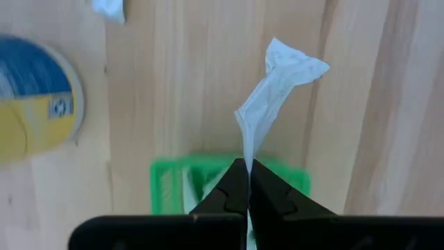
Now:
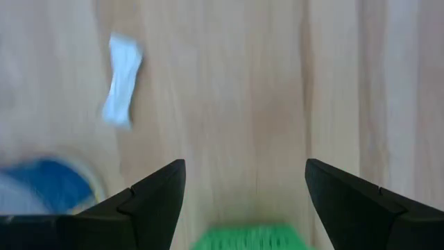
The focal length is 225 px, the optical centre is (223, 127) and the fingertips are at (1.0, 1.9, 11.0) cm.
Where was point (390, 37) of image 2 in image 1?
out of view
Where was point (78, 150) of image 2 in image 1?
[57, 43]
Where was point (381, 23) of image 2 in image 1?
out of view
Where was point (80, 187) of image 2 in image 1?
[54, 78]
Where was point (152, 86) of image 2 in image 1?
out of view
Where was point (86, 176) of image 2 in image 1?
[64, 69]
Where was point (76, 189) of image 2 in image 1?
[50, 78]
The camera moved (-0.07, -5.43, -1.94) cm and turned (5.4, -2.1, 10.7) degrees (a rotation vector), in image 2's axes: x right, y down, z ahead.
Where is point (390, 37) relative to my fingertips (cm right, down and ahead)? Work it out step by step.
Match in image 1: out of view, so can't triangulate
Depth ≈ 17.8 cm
Right of the camera = (x − centre x) × depth ÷ focal length = (390 − 223) × 17.8 ÷ 225 = 13.2 cm
Down from the camera = (y − centre y) × depth ÷ focal length = (37 − 127) × 17.8 ÷ 225 = -7.1 cm
From the fingertips = (right, down, depth) − fingertips = (13.2, -7.1, 17.8) − (1.0, 1.9, 11.0) = (12.2, -9.0, 6.8) cm
Between the fingers? no
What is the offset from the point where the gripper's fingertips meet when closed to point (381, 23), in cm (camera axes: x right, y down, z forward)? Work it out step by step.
Match in image 1: out of view, so can't triangulate
Depth ≈ 17.7 cm
Right of the camera ≈ 12.6 cm
Down from the camera ≈ -8.3 cm
From the fingertips = (right, down, depth) − fingertips = (12.6, -8.3, 17.7) − (1.0, 1.9, 11.0) = (11.6, -10.2, 6.7) cm
Between the fingers? no
